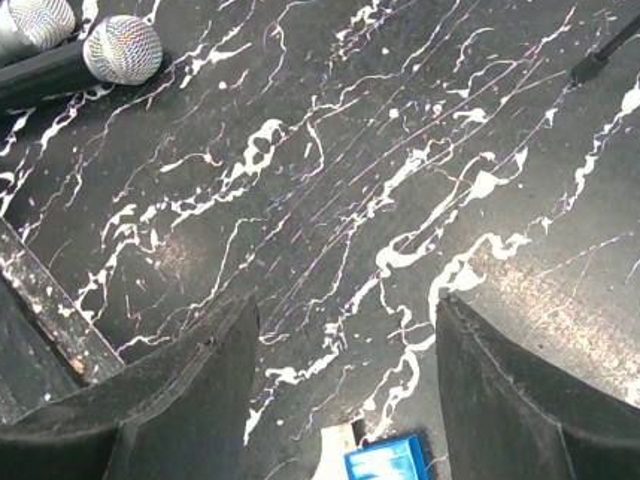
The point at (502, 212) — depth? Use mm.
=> 363 mm
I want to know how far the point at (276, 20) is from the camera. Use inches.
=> 17.5 in
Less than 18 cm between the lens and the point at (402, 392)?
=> no
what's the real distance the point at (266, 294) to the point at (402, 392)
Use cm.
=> 11.2 cm
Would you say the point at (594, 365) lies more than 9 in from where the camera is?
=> yes
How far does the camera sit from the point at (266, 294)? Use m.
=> 0.400 m
